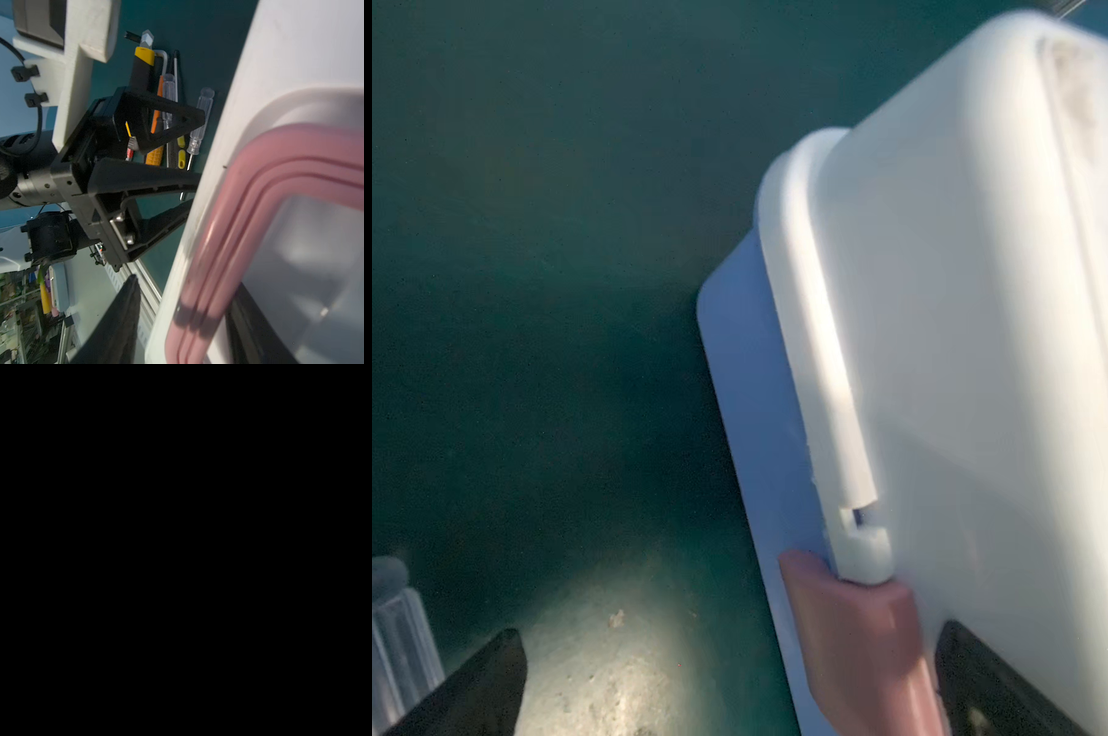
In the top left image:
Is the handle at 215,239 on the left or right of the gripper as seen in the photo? right
